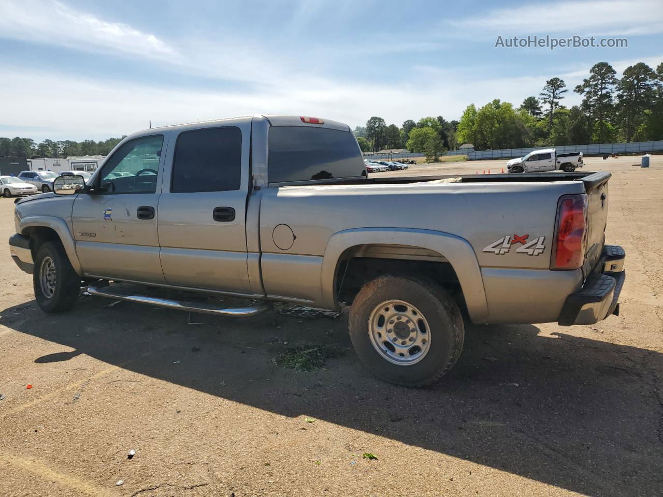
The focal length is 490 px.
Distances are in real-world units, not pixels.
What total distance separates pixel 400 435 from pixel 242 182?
94.2 inches

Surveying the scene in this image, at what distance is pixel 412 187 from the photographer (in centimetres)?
351

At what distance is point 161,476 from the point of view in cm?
274

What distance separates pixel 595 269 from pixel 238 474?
294 cm

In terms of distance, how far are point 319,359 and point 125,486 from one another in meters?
1.91

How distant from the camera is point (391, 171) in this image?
58500 mm

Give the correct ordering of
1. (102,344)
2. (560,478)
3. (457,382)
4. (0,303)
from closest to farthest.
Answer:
1. (560,478)
2. (457,382)
3. (102,344)
4. (0,303)

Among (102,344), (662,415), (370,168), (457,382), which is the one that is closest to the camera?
(662,415)

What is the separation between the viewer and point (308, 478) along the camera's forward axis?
270 centimetres

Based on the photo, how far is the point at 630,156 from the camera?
6825cm

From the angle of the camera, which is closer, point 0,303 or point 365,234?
point 365,234

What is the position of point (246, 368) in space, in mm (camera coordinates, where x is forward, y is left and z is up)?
(4156, 723, -1017)

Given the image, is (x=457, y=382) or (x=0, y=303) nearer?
(x=457, y=382)

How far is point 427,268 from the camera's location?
12.4 feet

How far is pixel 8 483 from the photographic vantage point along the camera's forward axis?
8.99 feet

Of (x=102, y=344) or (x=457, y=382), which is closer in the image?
(x=457, y=382)

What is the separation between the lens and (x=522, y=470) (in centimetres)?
267

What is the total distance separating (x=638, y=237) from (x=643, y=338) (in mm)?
5699

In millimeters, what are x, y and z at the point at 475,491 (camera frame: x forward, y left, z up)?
(2520, -742, -1250)

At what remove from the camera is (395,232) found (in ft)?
11.2

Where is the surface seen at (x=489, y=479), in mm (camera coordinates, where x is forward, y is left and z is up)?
(2609, -843, -1232)

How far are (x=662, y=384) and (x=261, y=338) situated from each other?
337cm

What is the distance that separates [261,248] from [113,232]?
1.96 meters
